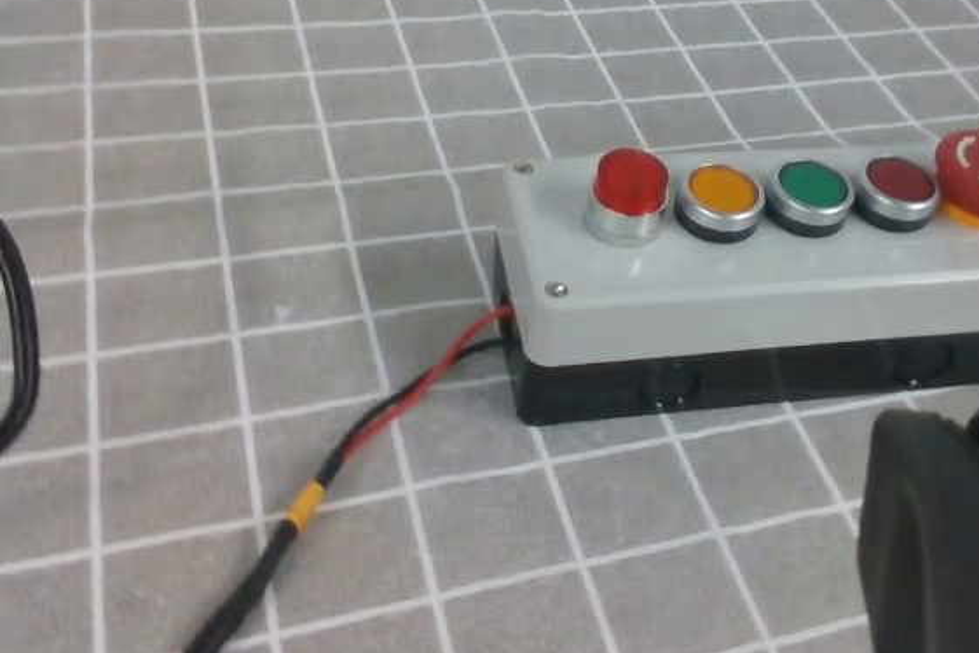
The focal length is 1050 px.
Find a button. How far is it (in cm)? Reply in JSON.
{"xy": [719, 205], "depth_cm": 34.8}
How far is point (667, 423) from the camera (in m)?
0.382
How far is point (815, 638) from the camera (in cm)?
33.1
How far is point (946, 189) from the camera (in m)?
0.371
